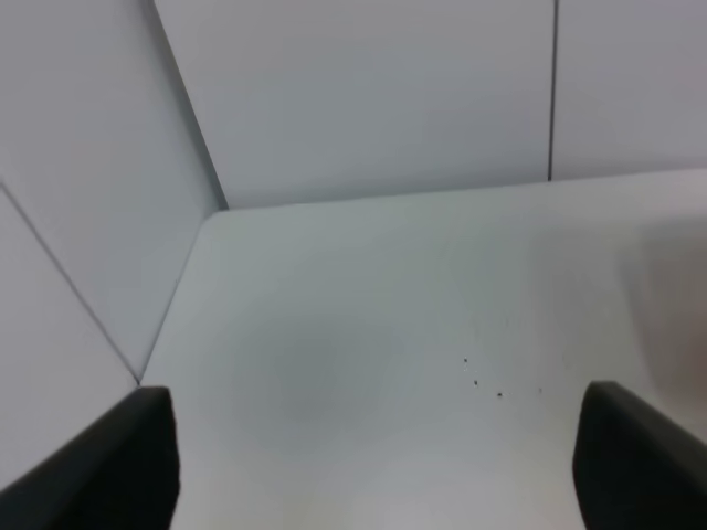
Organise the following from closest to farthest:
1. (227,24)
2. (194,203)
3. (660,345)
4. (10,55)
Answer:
1. (10,55)
2. (660,345)
3. (227,24)
4. (194,203)

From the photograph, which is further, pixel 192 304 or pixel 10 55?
pixel 192 304

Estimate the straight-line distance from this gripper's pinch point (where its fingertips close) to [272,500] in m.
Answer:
0.452

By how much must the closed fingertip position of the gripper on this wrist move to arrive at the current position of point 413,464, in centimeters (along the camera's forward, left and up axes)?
(41.9, -4.0, -12.8)

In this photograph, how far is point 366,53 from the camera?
69.9cm

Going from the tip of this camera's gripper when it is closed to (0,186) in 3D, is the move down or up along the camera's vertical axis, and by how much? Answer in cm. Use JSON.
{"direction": "up", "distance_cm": 9.0}

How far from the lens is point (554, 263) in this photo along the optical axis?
0.683 m

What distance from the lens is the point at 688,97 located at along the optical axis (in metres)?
0.690

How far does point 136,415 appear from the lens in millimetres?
106

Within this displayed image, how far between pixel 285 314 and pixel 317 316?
0.118ft

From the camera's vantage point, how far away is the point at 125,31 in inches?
26.64

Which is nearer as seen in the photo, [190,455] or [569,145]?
[190,455]

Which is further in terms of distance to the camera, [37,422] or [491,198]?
[491,198]

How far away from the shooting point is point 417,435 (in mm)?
562

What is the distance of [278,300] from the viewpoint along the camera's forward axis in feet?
2.348

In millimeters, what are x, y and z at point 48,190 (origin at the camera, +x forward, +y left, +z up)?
(540, 248, 63)

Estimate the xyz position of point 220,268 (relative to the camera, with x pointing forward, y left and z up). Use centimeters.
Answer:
(77.5, 16.1, 0.0)

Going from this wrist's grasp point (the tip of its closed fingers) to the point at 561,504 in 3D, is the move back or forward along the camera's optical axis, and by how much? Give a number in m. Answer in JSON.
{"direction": "forward", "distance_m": 0.375}

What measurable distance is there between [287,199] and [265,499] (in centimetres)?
40.8

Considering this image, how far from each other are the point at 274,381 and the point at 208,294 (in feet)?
0.534

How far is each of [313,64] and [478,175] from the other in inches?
8.98

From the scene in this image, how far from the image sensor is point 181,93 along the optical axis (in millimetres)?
798

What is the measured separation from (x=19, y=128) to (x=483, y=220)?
0.467m

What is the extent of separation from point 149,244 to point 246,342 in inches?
5.79

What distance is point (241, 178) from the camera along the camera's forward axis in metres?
0.833

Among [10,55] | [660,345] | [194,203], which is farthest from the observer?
[194,203]

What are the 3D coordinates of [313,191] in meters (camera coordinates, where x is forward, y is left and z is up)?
(0.832, 0.058, 0.097)
